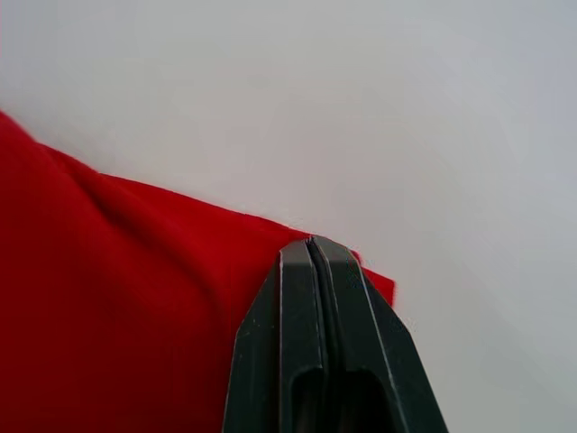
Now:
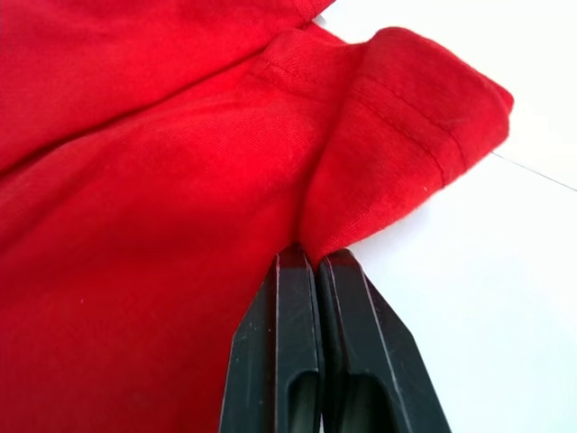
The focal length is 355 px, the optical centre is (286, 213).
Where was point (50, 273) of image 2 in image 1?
out of view
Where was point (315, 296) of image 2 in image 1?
on the gripper
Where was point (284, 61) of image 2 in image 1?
out of view
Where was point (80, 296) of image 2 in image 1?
out of view
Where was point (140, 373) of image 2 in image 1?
out of view
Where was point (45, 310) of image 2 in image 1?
out of view
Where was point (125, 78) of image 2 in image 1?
out of view
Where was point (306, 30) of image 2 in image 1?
out of view
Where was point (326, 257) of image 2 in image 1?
on the gripper
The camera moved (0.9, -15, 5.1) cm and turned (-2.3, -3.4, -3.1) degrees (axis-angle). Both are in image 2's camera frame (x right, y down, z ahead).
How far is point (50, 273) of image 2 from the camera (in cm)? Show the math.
Same point in image 1: out of view, so can't triangulate
Depth ≈ 9.4 cm
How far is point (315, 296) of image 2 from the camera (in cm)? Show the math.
Same point in image 1: it moves with the camera, so can't triangulate
Depth ≈ 6.9 cm
